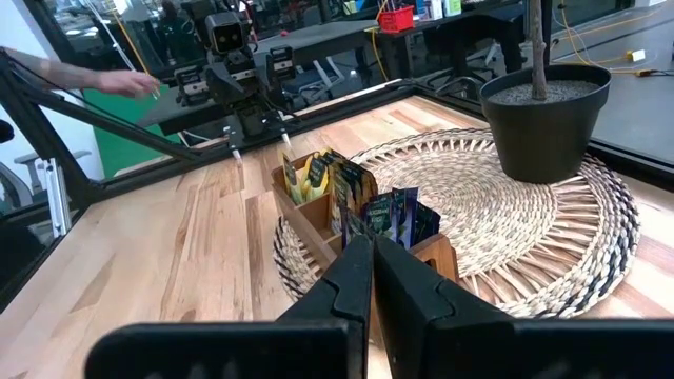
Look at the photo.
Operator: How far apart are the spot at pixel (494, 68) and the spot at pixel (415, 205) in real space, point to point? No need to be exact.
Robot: About 3.76 meters
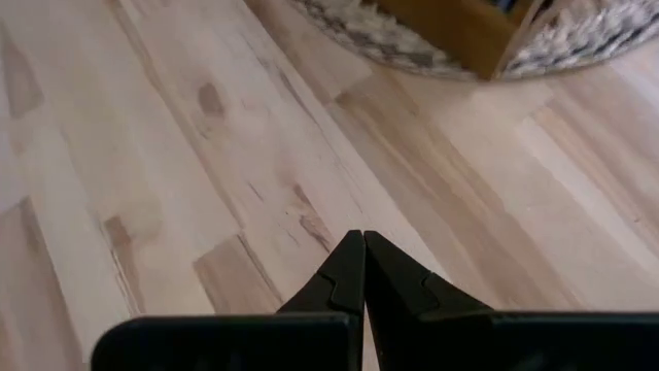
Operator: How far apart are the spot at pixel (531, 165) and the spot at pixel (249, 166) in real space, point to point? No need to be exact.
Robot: About 0.18 meters
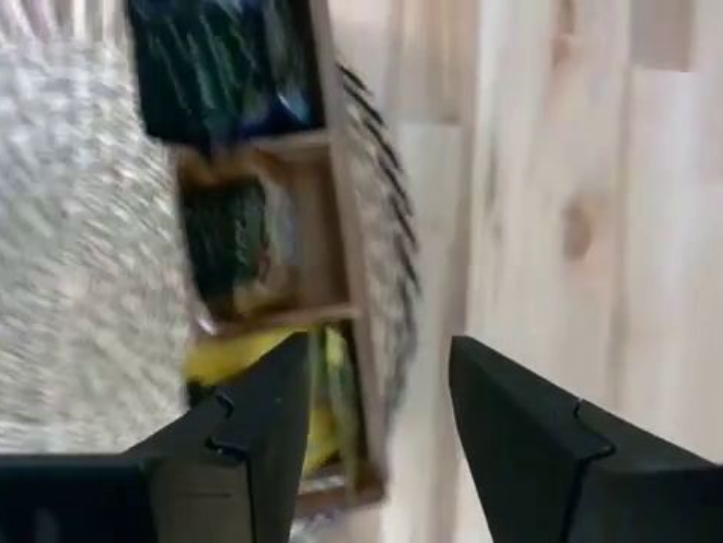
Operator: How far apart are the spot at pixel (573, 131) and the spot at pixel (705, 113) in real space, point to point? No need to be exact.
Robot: About 0.09 meters
